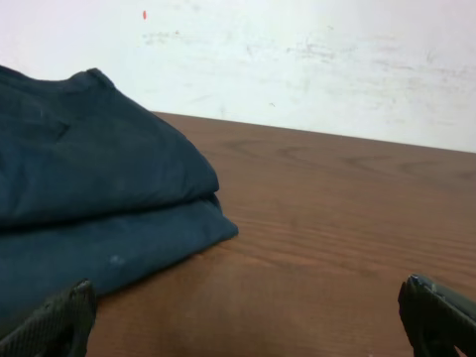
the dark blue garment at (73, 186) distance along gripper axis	0.125 m.
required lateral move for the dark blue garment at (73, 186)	Left.
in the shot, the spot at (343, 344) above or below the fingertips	Below.
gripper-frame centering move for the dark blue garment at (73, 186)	Left 0.121 m, then down 0.030 m.
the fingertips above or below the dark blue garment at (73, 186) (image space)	Below.
